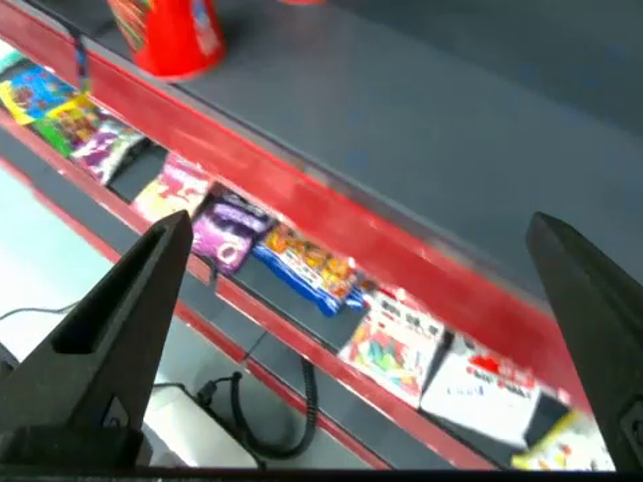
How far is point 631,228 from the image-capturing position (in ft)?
0.809

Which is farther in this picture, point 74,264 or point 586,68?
point 74,264

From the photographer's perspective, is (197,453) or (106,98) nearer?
(106,98)

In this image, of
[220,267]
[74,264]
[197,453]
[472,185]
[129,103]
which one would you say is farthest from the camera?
[74,264]

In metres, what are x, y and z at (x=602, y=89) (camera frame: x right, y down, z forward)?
(0.195, -0.106, 0.305)

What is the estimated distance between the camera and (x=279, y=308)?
2.177 feet

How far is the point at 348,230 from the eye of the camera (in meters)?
0.270

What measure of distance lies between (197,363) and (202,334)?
8.8 cm

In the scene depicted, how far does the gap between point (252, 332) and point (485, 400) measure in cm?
61.6

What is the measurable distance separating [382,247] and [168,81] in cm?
19.0

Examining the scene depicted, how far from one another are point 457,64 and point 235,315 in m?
0.878

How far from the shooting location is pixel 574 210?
0.253m

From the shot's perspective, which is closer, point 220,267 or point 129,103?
point 129,103

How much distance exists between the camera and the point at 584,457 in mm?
536

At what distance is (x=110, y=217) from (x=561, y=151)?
47.31 inches

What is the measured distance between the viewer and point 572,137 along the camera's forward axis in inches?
11.09

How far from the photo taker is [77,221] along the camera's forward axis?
1.229 m

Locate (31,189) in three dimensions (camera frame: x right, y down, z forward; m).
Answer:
(-0.860, -0.153, 1.310)

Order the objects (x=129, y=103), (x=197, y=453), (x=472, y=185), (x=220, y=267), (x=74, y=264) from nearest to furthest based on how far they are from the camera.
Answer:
(x=472, y=185)
(x=129, y=103)
(x=220, y=267)
(x=197, y=453)
(x=74, y=264)

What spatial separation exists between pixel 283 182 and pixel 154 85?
12.2cm

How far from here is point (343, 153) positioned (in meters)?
0.276

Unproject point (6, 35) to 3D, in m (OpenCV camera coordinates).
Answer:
(-0.285, -0.186, 0.399)

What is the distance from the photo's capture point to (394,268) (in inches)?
10.37
